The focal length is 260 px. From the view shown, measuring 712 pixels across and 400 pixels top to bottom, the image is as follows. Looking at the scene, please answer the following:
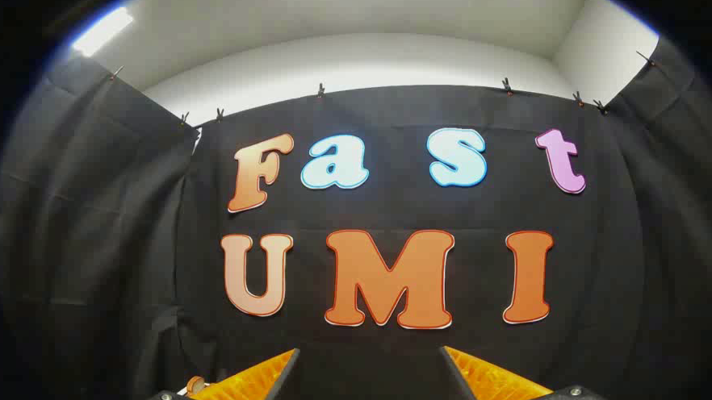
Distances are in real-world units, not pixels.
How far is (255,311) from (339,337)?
29.4cm

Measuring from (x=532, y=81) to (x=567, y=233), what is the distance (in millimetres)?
776

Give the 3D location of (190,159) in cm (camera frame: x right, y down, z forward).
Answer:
(-76.9, -25.3, 105.5)

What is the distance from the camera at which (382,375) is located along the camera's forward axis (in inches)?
22.87

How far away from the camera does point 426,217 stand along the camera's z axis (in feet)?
2.34

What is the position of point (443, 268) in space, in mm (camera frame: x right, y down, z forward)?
(232, 202, 650)

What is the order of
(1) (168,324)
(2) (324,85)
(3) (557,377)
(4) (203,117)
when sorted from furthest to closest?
(4) (203,117) → (2) (324,85) → (1) (168,324) → (3) (557,377)

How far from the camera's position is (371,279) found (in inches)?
26.88

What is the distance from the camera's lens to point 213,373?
681mm

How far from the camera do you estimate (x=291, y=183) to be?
0.85m

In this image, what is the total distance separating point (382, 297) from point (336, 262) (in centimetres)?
17.3

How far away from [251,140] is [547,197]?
106.9 cm

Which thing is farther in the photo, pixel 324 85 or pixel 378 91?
pixel 324 85

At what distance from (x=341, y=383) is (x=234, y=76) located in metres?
1.71

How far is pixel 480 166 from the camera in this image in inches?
28.76

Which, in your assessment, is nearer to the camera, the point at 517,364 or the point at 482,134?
the point at 517,364

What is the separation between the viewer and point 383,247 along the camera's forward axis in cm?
70.9

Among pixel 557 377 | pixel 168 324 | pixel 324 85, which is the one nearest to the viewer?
pixel 557 377

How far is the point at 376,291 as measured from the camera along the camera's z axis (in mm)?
669

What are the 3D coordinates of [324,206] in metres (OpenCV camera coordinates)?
(-0.096, 0.019, 0.795)

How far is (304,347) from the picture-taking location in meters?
0.66

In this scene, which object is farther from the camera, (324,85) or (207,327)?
(324,85)

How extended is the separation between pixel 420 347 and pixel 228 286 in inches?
25.83
